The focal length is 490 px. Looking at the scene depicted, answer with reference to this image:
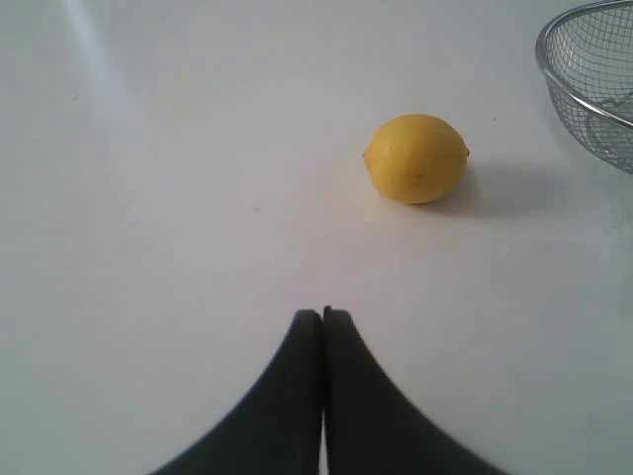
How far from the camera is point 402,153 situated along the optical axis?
0.28 m

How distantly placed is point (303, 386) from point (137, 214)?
269 mm

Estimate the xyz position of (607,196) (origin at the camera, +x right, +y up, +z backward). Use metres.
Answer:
(0.190, 0.012, -0.320)

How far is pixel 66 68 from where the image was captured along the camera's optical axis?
1.570 feet

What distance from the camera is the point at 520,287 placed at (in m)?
0.27

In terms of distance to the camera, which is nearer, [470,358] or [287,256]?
[470,358]

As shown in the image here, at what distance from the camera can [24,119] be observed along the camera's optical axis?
0.41 meters

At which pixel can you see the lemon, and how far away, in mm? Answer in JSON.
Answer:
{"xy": [415, 158], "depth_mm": 281}

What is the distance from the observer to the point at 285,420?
0.239 feet

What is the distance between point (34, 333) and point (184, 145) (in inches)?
6.84

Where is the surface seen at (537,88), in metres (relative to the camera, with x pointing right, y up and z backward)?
(0.189, 0.108, -0.417)

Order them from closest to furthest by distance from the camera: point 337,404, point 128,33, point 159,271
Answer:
point 337,404
point 159,271
point 128,33

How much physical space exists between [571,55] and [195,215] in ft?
1.08

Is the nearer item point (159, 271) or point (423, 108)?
point (159, 271)

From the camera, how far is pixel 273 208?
1.062ft

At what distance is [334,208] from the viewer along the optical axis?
12.66 inches

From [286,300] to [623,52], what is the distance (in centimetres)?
36.2

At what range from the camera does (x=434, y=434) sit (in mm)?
69
